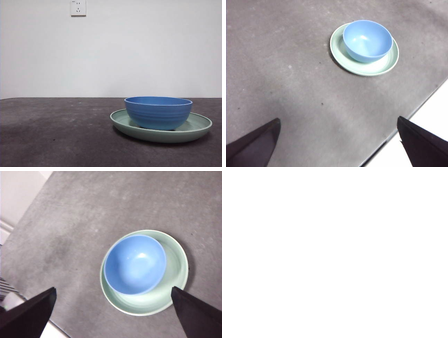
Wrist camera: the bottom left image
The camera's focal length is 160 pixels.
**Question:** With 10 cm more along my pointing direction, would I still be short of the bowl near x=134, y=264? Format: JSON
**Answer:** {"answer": true}

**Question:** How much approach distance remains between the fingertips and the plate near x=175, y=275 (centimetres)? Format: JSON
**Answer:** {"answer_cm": 19.1}

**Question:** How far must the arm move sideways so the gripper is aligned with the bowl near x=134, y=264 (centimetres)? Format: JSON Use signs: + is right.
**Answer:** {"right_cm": 5.1}

